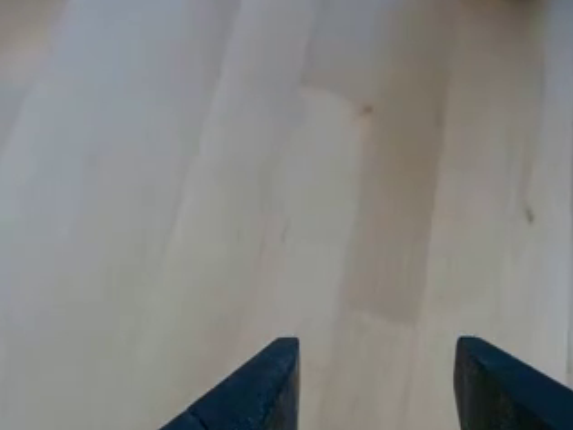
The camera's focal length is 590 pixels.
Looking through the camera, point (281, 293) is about 30.7 cm away.
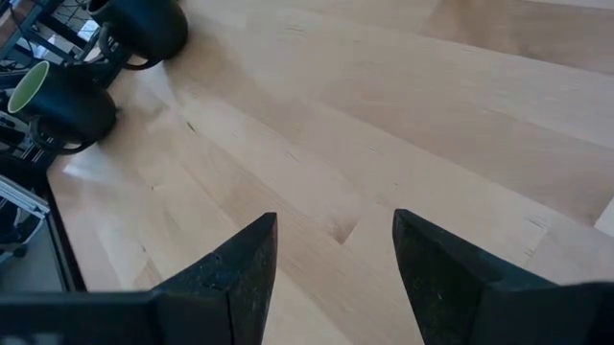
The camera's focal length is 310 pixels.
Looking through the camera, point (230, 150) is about 34.0 cm away.
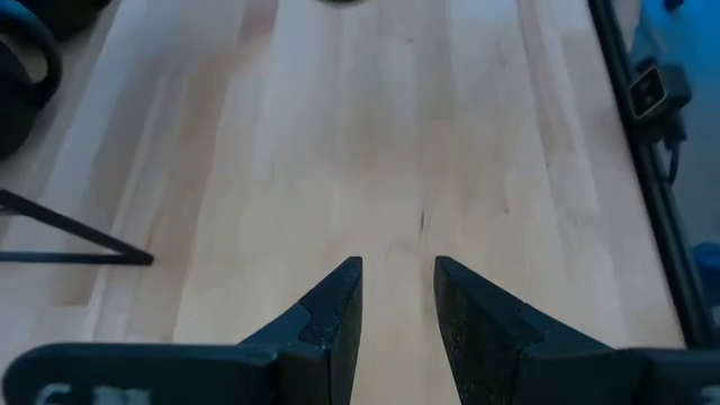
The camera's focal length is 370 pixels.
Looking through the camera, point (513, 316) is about 6.8 cm away.
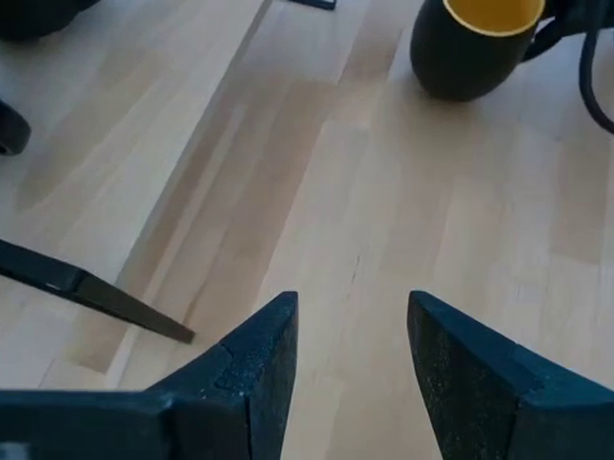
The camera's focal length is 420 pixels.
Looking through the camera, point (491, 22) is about 36.3 cm away.
